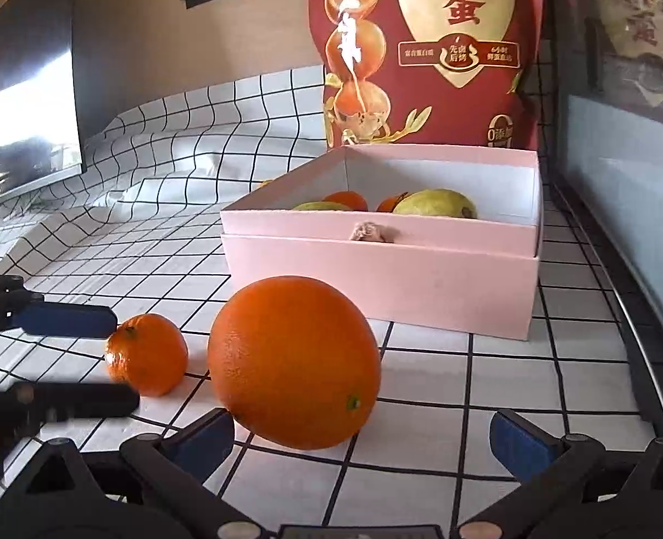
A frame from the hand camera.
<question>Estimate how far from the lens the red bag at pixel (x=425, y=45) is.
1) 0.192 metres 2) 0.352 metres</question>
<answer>2)</answer>
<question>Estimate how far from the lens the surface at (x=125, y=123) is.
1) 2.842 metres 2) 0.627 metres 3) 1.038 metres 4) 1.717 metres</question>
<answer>2)</answer>
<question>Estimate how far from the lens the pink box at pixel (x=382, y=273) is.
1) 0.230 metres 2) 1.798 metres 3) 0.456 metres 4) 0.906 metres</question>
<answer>1)</answer>
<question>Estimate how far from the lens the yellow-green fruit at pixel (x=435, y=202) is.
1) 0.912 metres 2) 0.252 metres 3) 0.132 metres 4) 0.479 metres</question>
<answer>2)</answer>
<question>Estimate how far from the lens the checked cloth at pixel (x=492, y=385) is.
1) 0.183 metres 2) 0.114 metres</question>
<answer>1)</answer>
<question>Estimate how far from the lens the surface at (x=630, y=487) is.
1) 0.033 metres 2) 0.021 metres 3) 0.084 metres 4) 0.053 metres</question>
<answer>4)</answer>
